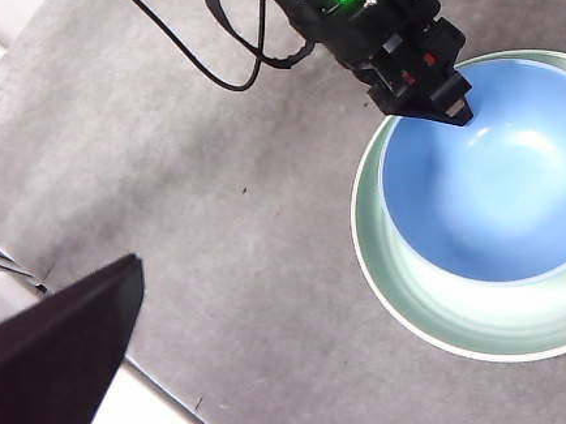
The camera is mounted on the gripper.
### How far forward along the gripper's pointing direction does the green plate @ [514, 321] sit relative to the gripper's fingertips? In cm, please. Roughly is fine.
17 centimeters

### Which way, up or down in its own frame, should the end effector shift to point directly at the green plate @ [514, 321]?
down

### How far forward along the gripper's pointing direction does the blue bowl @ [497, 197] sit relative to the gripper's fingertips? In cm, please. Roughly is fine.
23 centimeters

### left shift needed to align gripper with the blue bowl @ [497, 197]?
no

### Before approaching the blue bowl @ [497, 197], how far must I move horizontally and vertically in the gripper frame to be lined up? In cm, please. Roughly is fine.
right by 9 centimeters, then down by 10 centimeters

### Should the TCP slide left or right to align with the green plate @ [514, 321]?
right

